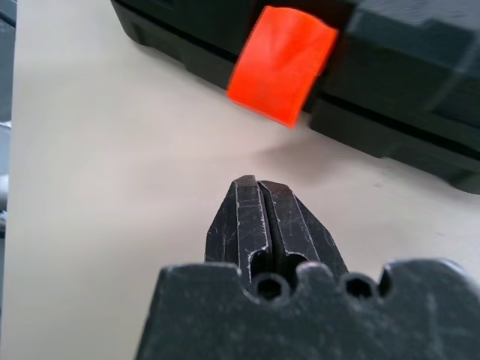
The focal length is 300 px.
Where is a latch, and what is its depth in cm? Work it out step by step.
Position in the image: (281, 63)
Edge pixels: (244, 45), (316, 79)
Size in pixels = sqrt((316 - 244)^2 + (79 - 45)^2) = 80 px
Real size: about 2.8 cm
Distance = focal length * real size / size in pixels = 300 * 2.8 / 80 = 10.5 cm
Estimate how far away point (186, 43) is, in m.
0.145
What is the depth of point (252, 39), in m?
0.103
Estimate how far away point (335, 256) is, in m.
0.064
